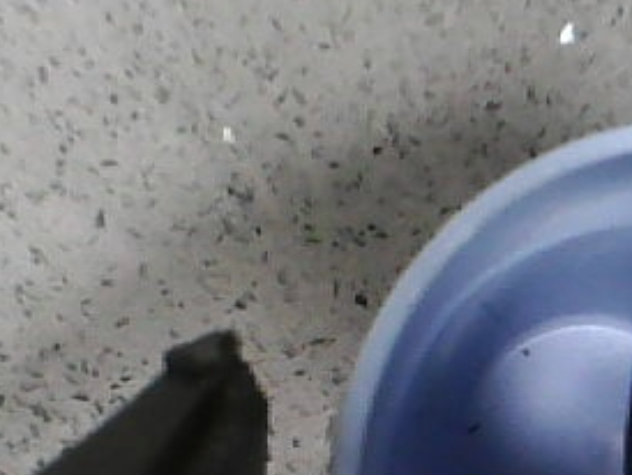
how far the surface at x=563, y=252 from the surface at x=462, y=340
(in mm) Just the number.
25
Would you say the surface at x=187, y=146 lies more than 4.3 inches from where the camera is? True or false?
True.
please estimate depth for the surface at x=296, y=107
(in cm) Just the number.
22.8
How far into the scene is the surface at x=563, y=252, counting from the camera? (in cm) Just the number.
15.9
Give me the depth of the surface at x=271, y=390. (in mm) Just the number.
221
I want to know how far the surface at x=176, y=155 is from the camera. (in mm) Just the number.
230
